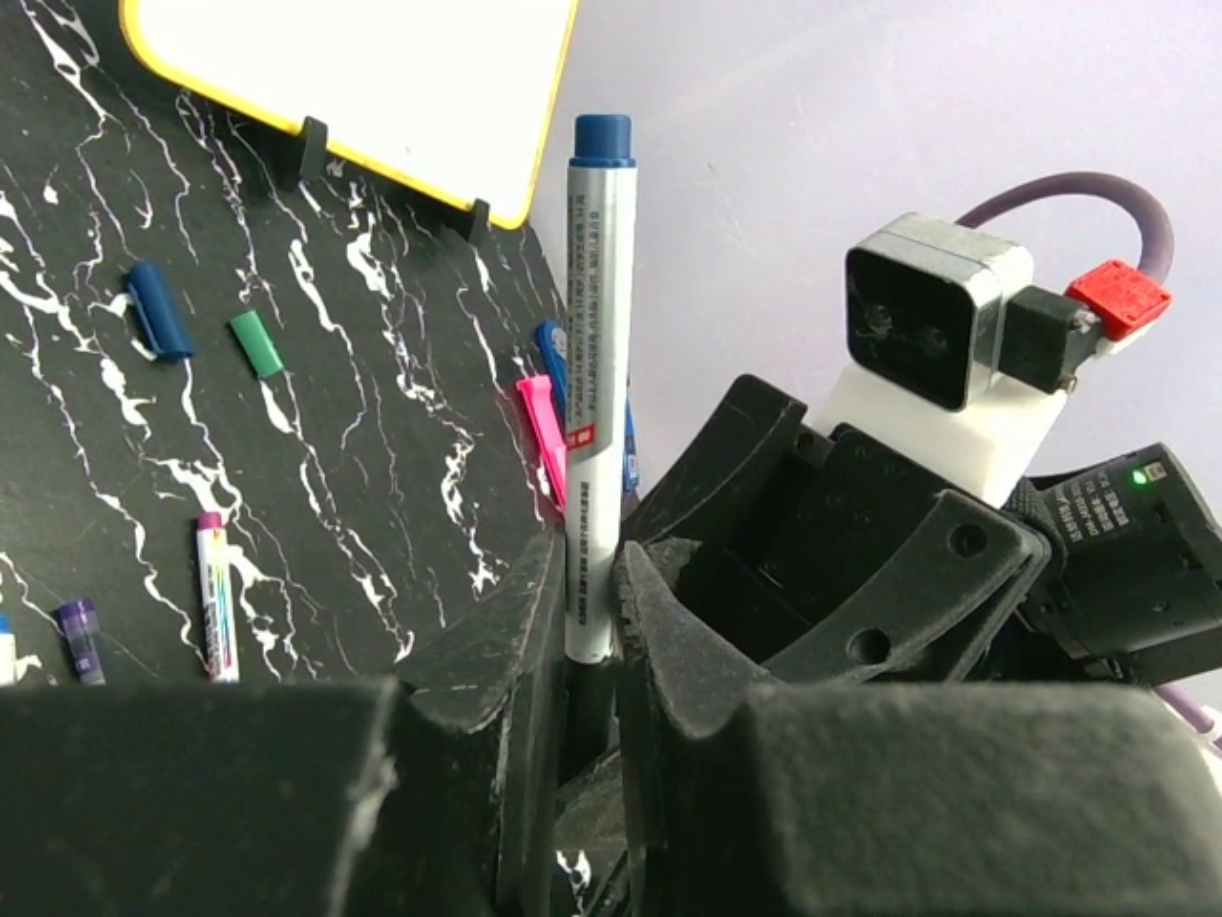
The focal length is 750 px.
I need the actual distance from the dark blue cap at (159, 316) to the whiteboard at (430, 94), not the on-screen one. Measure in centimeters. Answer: 23.2
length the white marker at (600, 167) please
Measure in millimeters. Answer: 99
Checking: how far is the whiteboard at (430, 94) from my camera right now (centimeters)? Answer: 45.5
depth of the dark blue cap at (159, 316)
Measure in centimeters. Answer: 31.1
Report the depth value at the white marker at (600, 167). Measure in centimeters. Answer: 11.2
